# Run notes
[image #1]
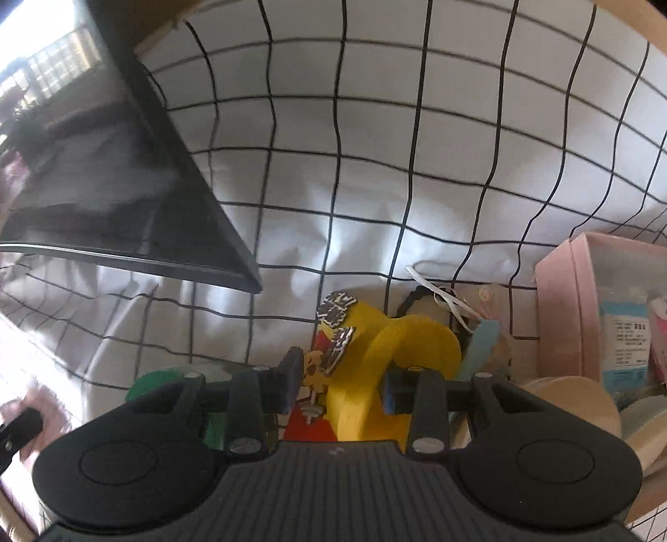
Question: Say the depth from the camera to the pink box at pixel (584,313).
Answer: 0.148 m from the camera.

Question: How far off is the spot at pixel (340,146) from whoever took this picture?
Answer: Depth: 0.179 m.

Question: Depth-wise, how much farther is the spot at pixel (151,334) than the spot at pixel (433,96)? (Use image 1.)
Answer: I'd say 0.050 m.

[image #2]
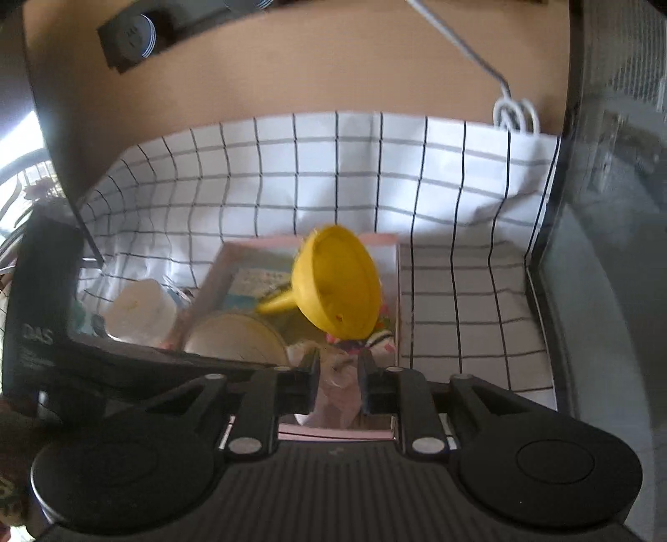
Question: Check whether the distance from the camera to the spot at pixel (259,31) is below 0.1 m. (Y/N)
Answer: N

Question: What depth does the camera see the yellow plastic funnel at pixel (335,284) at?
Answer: That's 0.232 m.

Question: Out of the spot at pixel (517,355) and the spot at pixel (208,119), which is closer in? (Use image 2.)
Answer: The nearer one is the spot at pixel (517,355).

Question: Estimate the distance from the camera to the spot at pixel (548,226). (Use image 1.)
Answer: Close to 0.166 m.

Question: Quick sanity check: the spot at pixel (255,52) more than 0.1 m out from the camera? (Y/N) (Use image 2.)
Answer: Y

